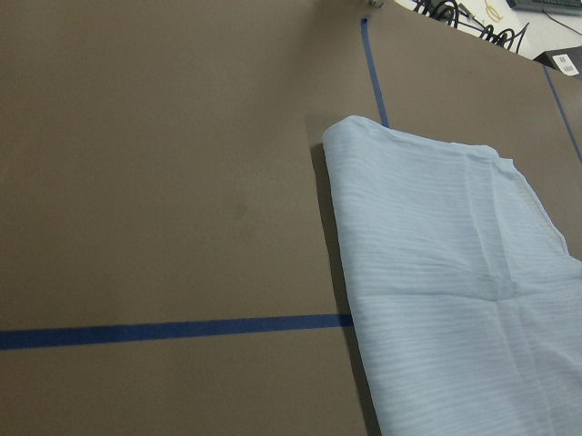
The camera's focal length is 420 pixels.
1. How far does the point at <53, 243> sit from the point at <171, 381>? Use inches.
Approx. 4.2 inches.
2. Distance of the point at <157, 291> relative to the point at <440, 123>? Use inches.
Approx. 14.7 inches.
3. Camera-to-point at <157, 291> range? Use inches.
Approx. 10.5 inches.
